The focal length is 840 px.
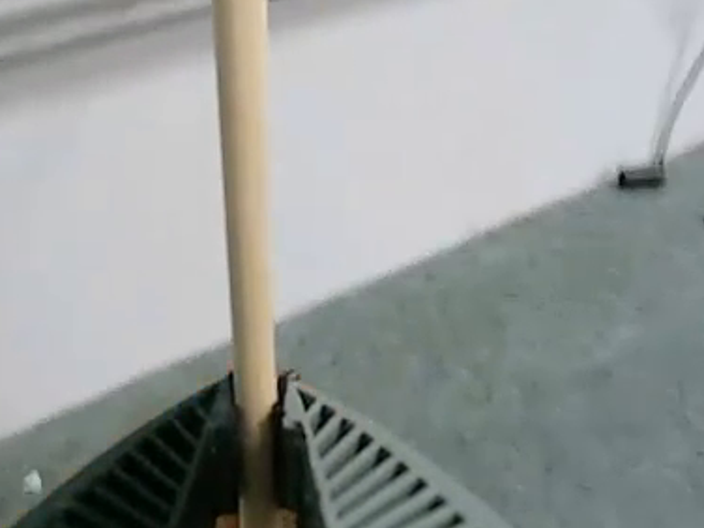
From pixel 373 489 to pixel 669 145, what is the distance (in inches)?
28.22

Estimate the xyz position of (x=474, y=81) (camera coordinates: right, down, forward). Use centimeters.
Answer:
(8.4, -12.6, 59.3)

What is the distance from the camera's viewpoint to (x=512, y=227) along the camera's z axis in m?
0.678

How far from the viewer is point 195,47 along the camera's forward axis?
1.526ft

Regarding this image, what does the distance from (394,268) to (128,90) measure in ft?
0.846

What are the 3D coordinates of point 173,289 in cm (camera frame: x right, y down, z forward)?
(-11.4, 1.6, 53.1)

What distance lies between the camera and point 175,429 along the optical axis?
116 millimetres

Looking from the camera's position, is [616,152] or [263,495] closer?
[263,495]

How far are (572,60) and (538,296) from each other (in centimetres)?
17.8

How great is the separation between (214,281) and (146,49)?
0.162 metres

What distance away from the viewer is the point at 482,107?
1.999ft

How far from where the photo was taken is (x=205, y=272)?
0.540 m

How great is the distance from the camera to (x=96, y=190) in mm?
471

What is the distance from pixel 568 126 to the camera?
2.197ft

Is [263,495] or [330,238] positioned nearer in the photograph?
[263,495]

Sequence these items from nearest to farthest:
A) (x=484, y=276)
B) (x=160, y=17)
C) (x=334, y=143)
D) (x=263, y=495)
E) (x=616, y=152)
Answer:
(x=263, y=495) < (x=160, y=17) < (x=334, y=143) < (x=484, y=276) < (x=616, y=152)

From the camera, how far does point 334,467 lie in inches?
4.17
